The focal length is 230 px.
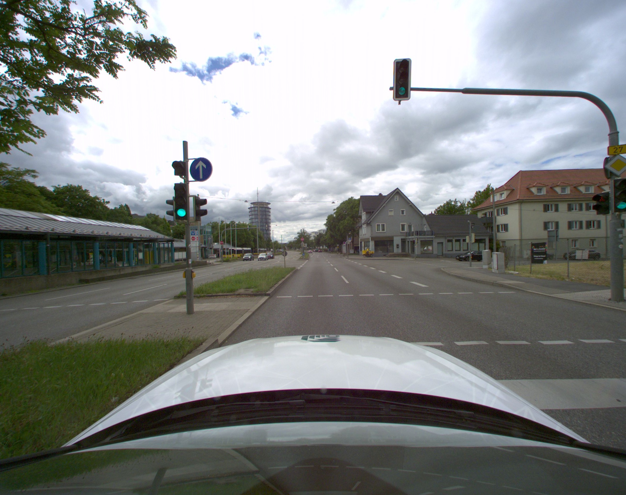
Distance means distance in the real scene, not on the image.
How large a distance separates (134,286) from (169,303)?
812 cm

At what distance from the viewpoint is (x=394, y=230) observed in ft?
137

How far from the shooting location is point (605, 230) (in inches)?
1482

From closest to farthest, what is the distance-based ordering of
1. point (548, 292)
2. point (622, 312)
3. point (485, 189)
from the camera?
point (622, 312) < point (548, 292) < point (485, 189)

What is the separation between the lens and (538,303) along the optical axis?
6.44 metres

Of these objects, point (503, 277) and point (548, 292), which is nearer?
point (548, 292)

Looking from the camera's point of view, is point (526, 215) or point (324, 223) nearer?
point (526, 215)

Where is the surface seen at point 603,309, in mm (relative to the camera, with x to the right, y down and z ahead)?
(6959, 1536, 5705)

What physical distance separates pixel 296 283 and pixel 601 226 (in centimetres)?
5391

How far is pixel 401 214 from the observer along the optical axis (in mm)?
41729

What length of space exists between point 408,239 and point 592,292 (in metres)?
34.6

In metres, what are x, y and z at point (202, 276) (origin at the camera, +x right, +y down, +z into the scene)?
(-7.98, 2.10, 16.24)

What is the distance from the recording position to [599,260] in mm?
15610

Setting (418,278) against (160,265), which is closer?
(418,278)

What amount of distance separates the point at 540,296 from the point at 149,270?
25553 mm

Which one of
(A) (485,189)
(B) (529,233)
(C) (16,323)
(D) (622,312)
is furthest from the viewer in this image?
(A) (485,189)

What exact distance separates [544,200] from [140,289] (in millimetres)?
52874

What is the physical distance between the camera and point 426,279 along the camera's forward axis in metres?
11.7

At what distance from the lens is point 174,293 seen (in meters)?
9.13

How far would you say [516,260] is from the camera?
44.1 ft

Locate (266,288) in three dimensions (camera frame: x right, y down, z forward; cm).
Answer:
(-181, 151, 837)

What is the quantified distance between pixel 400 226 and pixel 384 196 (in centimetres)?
824

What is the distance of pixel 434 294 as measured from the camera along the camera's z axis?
25.6 ft
